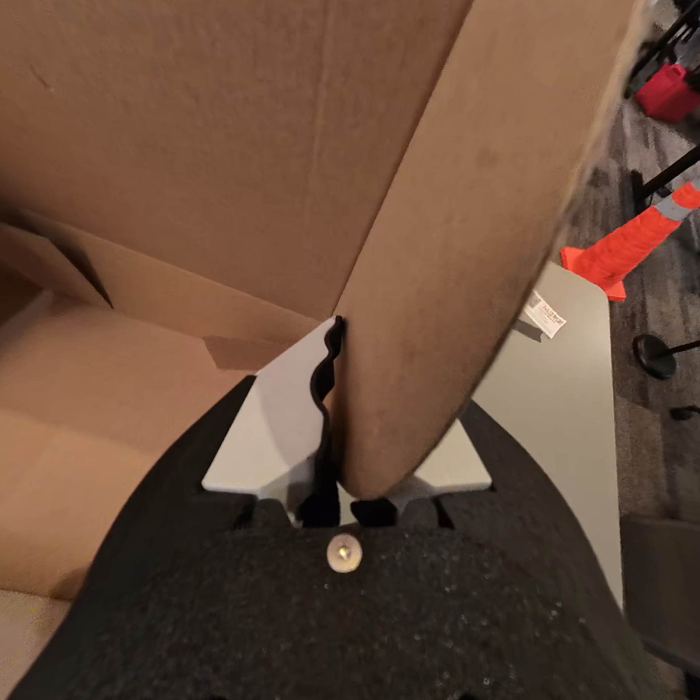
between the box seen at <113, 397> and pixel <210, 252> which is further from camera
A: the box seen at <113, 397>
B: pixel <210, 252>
A
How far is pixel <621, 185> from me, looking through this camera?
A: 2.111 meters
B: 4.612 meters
A
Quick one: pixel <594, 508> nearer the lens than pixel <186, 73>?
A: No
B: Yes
A
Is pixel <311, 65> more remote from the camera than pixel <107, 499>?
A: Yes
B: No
B
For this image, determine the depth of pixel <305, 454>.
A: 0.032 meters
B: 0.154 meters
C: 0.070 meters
C
